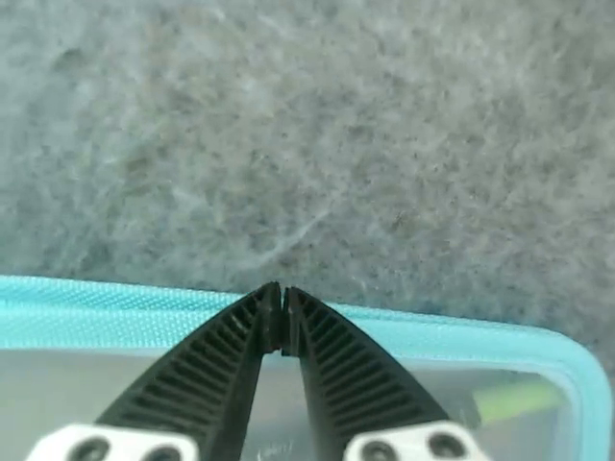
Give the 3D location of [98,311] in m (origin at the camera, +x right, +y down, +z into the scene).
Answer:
(-0.057, 0.021, 0.114)

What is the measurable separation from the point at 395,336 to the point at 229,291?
0.048 meters

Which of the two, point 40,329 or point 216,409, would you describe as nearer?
point 216,409

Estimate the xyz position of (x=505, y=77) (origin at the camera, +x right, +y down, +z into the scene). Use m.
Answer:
(0.050, -0.041, 0.117)

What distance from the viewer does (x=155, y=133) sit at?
115 mm

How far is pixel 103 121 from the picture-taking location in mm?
114

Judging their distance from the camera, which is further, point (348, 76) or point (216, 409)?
point (348, 76)

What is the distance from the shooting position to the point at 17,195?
11.5 centimetres

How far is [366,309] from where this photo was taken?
0.408 ft

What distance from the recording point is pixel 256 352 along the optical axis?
0.361ft

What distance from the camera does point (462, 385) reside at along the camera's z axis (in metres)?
0.127

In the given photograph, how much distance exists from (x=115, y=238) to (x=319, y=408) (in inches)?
2.82

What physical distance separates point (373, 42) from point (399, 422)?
0.091 meters

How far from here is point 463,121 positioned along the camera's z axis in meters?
0.118

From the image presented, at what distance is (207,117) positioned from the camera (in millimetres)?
114

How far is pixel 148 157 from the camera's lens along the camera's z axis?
0.115m

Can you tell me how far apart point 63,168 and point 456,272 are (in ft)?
0.364

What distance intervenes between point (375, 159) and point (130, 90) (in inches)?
2.62

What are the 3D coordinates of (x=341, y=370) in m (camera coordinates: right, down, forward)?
(0.005, 0.031, 0.096)

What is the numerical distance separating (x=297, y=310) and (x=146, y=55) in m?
0.077
